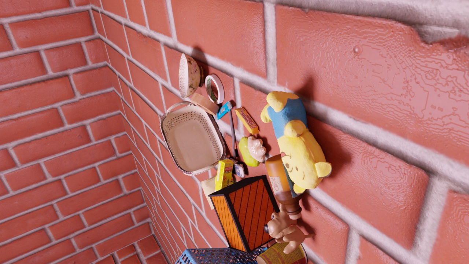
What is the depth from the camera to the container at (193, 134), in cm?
116.5
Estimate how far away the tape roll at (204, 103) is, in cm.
107.1
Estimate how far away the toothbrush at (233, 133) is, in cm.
105.0
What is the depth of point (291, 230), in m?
0.811
